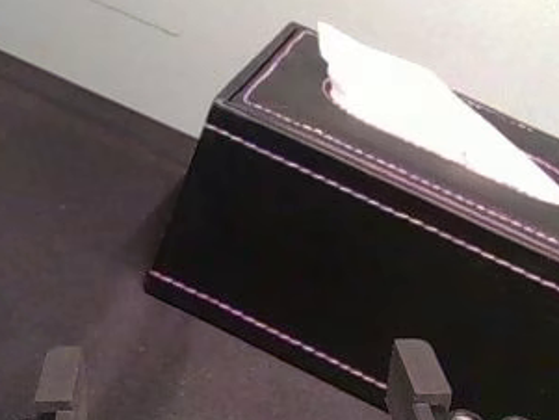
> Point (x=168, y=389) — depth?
27.2 centimeters
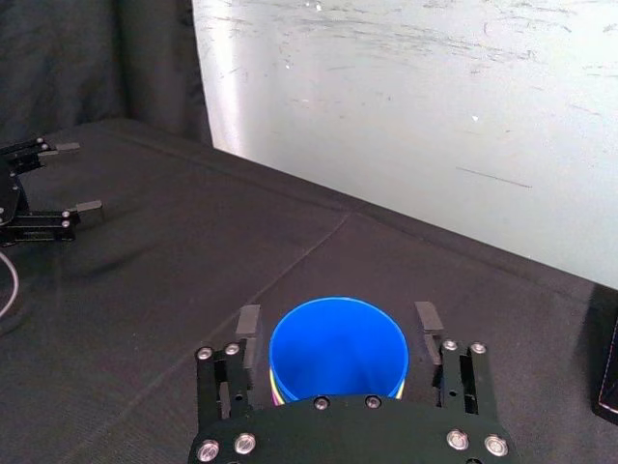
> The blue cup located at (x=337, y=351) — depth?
21.6 centimeters
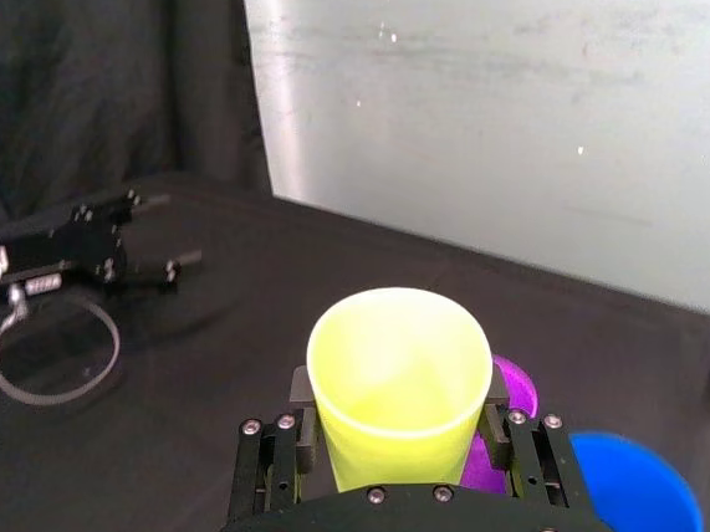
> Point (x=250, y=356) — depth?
42.0 centimeters
